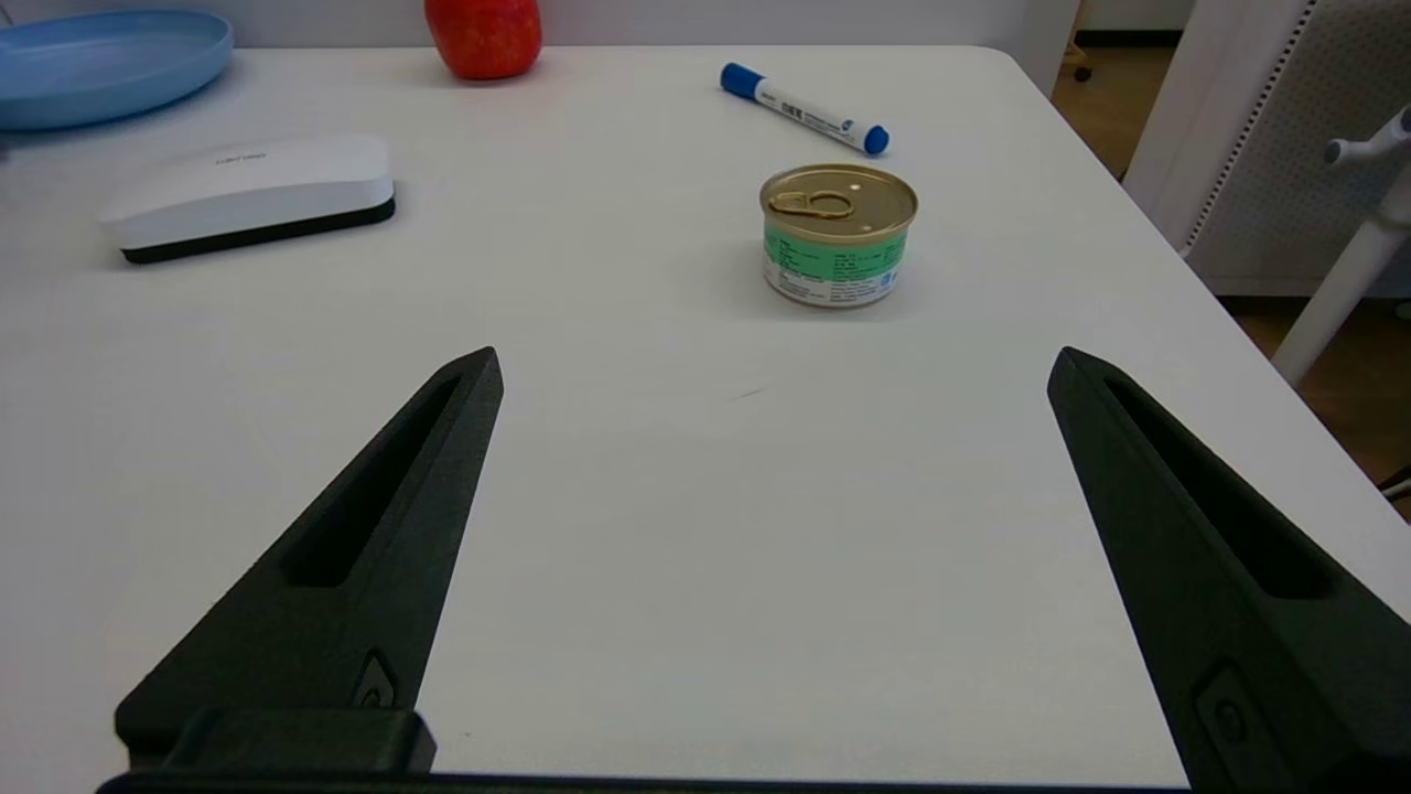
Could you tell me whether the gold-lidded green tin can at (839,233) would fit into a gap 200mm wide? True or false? True
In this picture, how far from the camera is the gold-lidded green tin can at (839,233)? 0.328m
